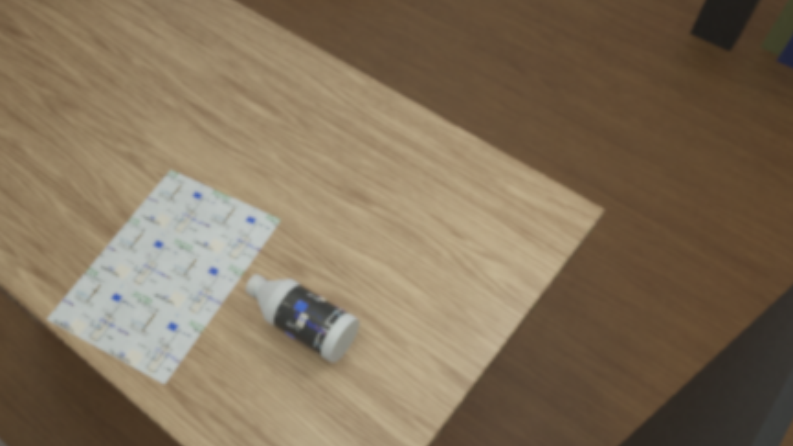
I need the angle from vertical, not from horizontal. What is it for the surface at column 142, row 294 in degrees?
90
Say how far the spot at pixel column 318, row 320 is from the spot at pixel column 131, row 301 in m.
0.296
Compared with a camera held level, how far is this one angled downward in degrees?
57
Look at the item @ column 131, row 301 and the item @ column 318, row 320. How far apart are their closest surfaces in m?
0.042
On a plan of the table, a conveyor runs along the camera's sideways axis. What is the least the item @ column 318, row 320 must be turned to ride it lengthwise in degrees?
33
